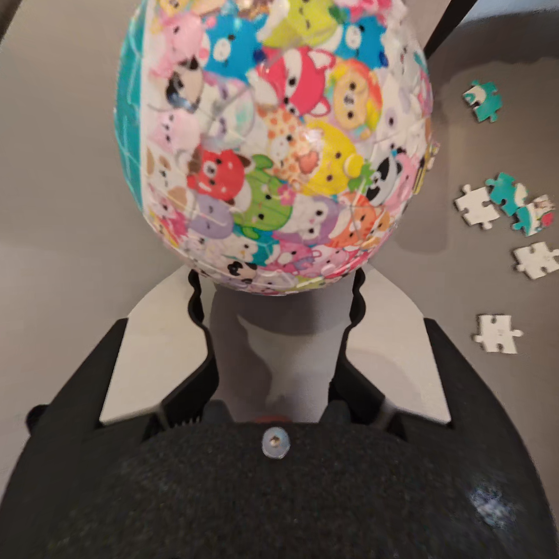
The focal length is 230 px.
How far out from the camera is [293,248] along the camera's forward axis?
68 millimetres

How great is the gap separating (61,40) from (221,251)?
268 millimetres

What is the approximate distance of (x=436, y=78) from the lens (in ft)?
0.677

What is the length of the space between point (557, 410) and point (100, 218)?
38.6 centimetres

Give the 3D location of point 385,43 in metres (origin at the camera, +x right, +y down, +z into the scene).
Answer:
(0.024, -0.054, 0.054)

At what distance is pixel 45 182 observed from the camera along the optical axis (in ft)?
0.579

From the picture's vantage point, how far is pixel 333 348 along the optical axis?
179 millimetres

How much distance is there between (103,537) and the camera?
0.038 metres

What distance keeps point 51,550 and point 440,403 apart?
8.1cm

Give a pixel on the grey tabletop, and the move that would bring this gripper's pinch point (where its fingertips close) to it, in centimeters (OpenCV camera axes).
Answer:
[66,211], offset (-15.8, -4.1, 3.2)

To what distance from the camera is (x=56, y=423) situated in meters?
0.056

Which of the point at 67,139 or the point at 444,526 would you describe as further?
the point at 67,139

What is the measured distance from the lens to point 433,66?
8.16 inches

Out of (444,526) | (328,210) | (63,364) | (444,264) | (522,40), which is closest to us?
(444,526)

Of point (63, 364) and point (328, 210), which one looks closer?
point (328, 210)

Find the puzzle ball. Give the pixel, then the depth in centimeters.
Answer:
(273, 145), 5.3 centimeters

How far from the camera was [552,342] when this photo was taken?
0.191 metres

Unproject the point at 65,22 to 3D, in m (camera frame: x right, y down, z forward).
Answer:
(-0.173, -0.208, 0.190)

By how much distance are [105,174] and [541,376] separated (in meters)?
0.378
